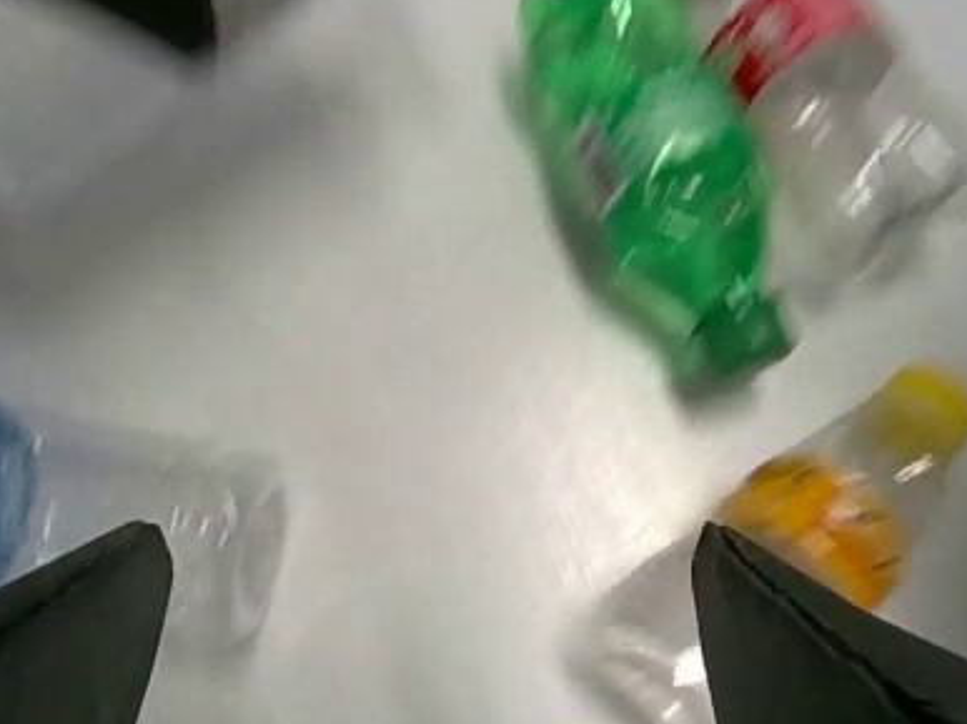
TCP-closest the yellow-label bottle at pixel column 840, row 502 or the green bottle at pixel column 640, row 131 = The yellow-label bottle
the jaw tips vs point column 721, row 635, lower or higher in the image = Higher
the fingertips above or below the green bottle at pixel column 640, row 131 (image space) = Below
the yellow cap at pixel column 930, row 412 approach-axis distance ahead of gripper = 5 inches
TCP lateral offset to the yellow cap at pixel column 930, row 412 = Right 6 inches
